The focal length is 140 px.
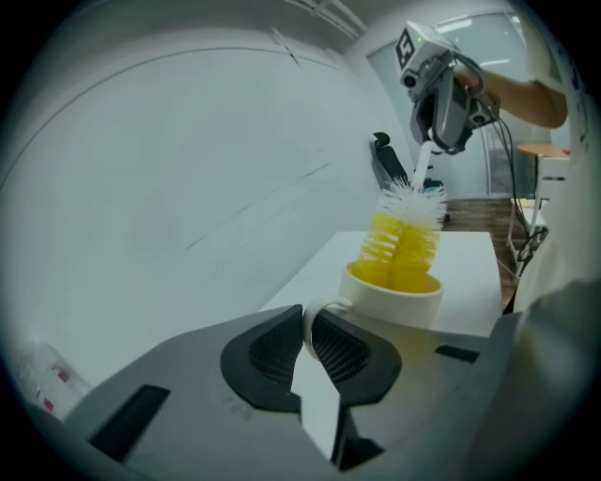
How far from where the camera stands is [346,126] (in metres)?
1.10

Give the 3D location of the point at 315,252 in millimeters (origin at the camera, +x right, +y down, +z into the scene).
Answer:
(80, 92, 902)

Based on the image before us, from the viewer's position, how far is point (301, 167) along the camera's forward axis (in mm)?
812

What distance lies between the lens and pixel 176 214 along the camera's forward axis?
44.6 centimetres

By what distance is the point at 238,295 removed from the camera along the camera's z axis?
612 mm

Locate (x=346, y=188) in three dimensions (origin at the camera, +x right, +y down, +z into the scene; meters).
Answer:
(0.351, -0.402, 1.088)

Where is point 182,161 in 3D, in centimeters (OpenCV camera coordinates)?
(-50.0, -31.8, 43.8)

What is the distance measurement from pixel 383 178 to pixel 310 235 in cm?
140.9

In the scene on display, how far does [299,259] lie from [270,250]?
19.1cm

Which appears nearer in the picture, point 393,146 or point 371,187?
point 371,187

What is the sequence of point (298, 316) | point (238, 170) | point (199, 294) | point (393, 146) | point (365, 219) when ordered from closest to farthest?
point (298, 316) < point (199, 294) < point (238, 170) < point (365, 219) < point (393, 146)

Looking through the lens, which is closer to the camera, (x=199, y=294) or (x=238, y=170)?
(x=199, y=294)

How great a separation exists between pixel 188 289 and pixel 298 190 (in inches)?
29.28

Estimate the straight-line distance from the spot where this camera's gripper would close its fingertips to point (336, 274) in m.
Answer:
0.37

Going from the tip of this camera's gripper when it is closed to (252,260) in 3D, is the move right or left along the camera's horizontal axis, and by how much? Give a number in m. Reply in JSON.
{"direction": "left", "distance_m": 0.255}

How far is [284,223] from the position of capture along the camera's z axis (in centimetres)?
75.5

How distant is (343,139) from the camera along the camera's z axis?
105.8 centimetres

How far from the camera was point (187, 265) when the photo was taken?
0.48 m

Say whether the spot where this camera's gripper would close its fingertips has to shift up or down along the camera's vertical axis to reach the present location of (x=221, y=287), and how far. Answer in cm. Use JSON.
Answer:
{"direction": "down", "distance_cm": 17.2}

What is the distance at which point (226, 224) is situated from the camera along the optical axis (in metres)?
0.58

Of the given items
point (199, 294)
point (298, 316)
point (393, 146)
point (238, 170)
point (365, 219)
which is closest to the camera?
point (298, 316)

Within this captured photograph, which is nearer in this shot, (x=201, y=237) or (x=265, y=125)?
(x=201, y=237)

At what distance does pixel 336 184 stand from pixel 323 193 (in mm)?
172

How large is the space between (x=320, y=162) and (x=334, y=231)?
0.49 metres

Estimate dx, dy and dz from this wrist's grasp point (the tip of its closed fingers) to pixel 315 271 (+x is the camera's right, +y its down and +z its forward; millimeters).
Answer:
(38, 74, 410)

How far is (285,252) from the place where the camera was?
763mm

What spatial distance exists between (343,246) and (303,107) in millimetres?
999
